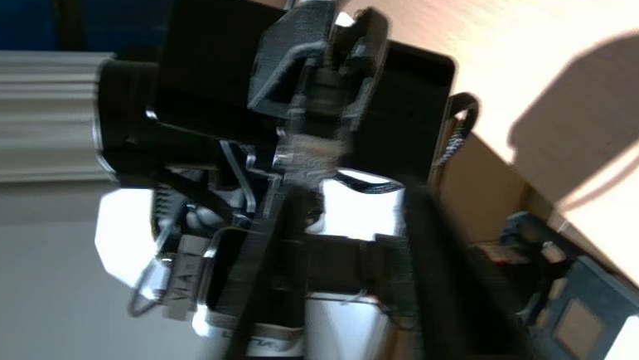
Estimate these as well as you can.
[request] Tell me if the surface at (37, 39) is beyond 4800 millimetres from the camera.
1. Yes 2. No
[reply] 2.
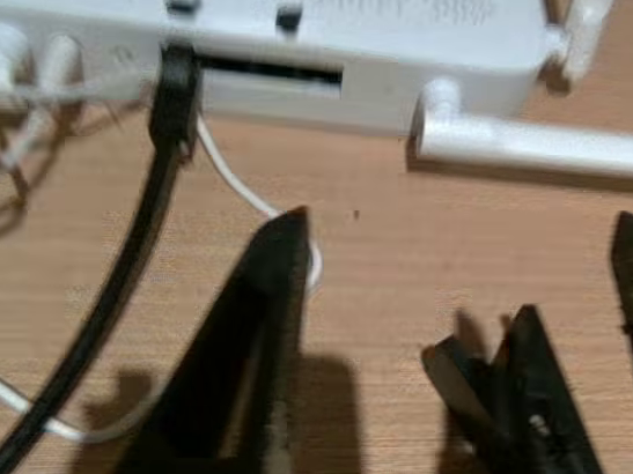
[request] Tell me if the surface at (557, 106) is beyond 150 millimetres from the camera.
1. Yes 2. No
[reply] 1.
